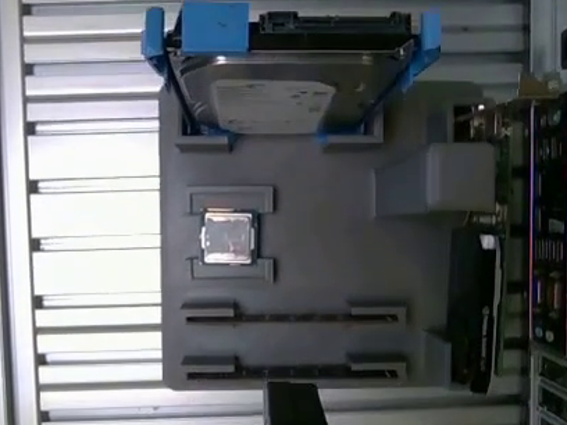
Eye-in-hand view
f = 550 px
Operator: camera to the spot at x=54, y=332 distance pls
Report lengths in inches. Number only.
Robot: 14.3
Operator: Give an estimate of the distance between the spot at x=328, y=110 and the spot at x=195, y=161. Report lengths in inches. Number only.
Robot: 4.2
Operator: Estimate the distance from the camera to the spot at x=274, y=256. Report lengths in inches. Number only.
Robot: 14.4
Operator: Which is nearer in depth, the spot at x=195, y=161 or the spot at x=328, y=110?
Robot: spot at x=328, y=110
